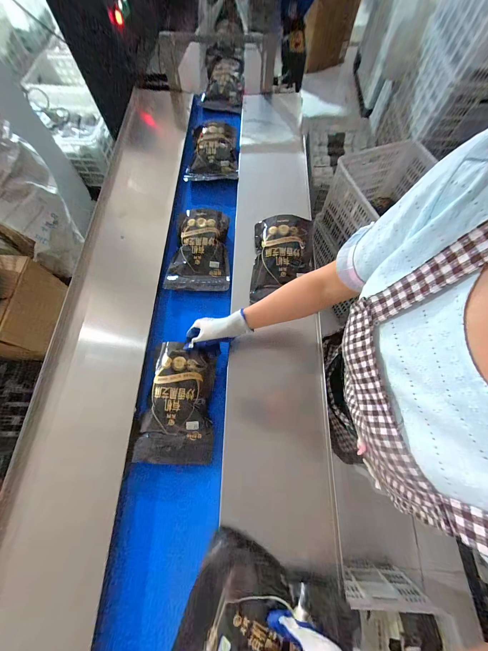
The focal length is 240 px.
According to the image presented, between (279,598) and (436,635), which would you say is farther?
(436,635)

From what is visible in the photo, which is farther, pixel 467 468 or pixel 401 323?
pixel 401 323

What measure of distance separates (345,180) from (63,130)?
5.513ft

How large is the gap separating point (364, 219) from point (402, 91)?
717 millimetres

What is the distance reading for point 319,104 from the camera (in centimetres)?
202.5

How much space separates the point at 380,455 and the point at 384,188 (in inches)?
52.78

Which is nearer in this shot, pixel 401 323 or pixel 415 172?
pixel 401 323

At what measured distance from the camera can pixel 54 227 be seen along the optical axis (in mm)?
1021

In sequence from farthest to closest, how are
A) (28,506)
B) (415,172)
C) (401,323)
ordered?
(415,172) > (28,506) > (401,323)

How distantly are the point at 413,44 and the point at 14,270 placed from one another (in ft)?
6.70

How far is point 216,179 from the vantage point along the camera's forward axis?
75.5 centimetres

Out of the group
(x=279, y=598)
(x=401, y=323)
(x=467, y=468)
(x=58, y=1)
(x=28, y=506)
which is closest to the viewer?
(x=467, y=468)

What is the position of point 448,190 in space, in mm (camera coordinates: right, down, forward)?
(173, -114, 201)

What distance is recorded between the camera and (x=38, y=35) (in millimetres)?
1354

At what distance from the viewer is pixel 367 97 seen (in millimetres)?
1457

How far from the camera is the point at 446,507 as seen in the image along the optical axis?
0.20 metres

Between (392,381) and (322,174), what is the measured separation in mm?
1540

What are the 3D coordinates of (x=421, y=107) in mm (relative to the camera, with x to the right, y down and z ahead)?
(752, -923, 1012)

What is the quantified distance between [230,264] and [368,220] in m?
0.72

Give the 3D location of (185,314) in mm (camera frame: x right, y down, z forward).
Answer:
(-152, -29, 619)

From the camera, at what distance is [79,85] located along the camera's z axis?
163.5 centimetres

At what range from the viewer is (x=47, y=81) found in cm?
156.3

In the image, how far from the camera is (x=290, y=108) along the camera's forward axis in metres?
0.98
